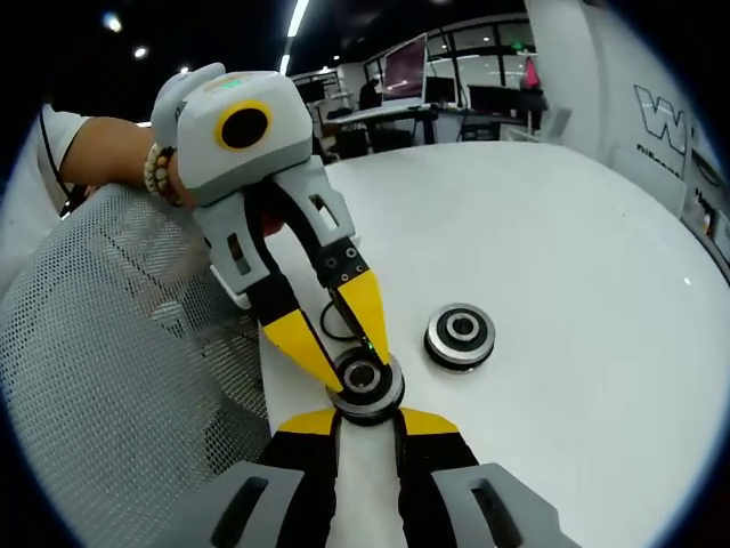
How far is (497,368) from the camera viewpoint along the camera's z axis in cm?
12.9

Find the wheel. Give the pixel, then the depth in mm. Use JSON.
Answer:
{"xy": [365, 388], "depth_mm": 114}

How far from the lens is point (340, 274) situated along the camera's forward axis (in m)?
0.119

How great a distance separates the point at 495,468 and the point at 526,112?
2549mm

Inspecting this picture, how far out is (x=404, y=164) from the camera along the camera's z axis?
0.419 meters

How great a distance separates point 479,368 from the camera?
13.2 centimetres

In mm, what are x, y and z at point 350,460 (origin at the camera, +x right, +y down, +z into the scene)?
(-9, 91, 105)

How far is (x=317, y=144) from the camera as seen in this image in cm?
296.4

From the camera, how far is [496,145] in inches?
20.82

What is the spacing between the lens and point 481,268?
19.1cm

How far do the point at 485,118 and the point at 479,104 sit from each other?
3.225 feet

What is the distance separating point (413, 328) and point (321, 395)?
7.5 centimetres

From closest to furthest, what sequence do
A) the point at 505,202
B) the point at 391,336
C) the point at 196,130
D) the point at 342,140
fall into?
the point at 196,130 < the point at 391,336 < the point at 505,202 < the point at 342,140

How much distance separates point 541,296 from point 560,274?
0.044 meters

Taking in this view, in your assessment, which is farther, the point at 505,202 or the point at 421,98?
the point at 421,98

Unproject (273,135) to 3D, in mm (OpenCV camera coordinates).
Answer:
(-43, -69, 87)

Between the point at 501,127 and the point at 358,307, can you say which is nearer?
the point at 358,307

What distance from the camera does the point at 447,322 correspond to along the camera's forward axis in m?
0.133
